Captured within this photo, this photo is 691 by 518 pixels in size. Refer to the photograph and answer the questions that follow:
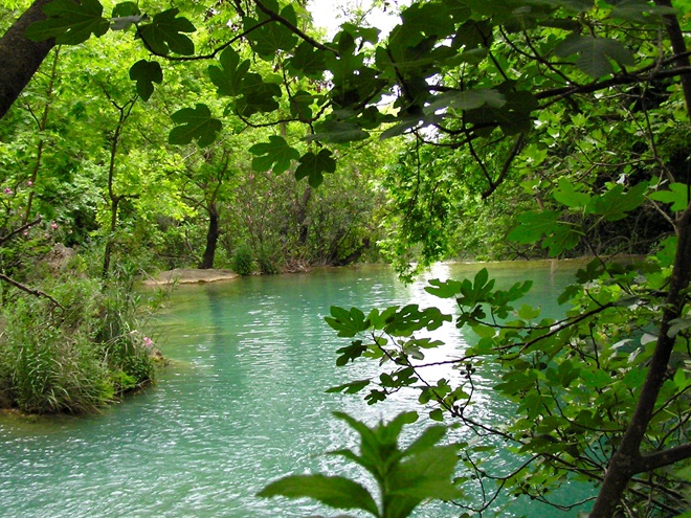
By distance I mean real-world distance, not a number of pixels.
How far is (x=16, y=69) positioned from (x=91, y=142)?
6123mm

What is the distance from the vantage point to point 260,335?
31.8 ft

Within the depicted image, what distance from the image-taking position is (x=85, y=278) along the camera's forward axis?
22.8ft

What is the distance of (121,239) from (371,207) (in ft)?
51.0

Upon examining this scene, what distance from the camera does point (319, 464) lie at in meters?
4.88

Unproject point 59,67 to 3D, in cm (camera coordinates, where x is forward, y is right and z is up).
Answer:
(677, -315, 211)

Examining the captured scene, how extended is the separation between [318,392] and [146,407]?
177cm

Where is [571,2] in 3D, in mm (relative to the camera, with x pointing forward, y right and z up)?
(588, 215, 244)

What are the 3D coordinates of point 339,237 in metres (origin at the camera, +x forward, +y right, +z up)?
(23.43, -0.22, 0.84)

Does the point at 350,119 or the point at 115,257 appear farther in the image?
the point at 115,257

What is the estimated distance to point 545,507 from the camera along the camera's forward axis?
13.4 feet

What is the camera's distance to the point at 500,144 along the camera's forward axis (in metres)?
3.51

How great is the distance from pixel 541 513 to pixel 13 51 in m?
3.84

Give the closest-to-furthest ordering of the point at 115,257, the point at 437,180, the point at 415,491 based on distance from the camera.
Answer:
the point at 415,491, the point at 437,180, the point at 115,257

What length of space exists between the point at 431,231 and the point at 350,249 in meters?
19.1

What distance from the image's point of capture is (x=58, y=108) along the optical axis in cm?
672

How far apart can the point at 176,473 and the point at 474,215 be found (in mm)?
3481

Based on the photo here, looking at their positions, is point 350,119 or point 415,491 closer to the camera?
point 415,491

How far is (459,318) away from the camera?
1310 mm

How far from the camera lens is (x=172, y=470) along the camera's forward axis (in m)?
4.77

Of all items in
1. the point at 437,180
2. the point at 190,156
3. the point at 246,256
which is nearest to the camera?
the point at 437,180

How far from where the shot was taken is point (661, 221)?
11932 mm

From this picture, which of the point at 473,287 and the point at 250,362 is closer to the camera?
the point at 473,287
